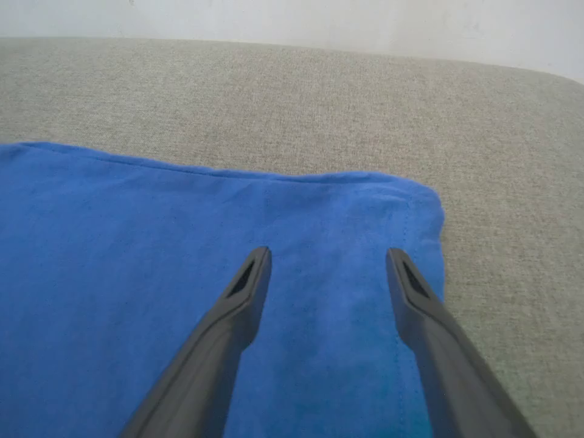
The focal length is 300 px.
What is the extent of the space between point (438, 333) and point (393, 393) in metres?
0.047

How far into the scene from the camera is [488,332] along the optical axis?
0.381 feet

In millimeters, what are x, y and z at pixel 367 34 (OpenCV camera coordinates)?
(98, -243, 381)

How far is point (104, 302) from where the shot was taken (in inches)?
5.01

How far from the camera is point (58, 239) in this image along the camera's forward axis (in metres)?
0.144

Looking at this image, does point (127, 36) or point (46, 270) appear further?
point (127, 36)

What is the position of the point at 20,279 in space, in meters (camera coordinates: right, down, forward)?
(-0.112, 0.025, 0.133)

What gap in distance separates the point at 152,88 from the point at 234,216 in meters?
0.139

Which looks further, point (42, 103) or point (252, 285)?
point (42, 103)

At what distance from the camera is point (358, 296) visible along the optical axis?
0.122 m

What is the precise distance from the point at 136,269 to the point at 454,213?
0.154 metres

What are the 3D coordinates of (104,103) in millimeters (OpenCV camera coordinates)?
(-124, -77, 212)

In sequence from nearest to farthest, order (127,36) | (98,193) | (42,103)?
(98,193)
(42,103)
(127,36)

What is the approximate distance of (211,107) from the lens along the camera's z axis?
0.207 meters

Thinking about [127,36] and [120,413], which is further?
[127,36]

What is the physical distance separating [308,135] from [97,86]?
0.160 metres

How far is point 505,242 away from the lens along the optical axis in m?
0.140

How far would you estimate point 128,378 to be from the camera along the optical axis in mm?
113

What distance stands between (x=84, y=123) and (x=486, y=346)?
24.9cm

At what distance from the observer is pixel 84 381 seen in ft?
0.369

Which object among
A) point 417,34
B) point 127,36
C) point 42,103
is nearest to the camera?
point 42,103

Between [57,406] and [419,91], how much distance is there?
0.276m

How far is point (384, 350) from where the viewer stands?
0.364 feet
